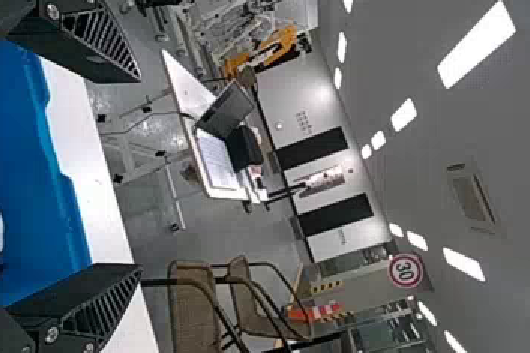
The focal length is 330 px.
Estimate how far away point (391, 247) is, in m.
8.950
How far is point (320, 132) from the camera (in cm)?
825.4
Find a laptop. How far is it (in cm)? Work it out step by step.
Position in the image: (231, 107)
Opposite edges: (211, 185), (230, 83)
Size in the image = √((230 - 211)² + (185 - 83)²) = 104 px
Actual size ≈ 38.3 cm
Distance = focal length · actual size / size in the image = 330 · 38.3 / 104 = 121.5 cm
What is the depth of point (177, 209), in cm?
235.7
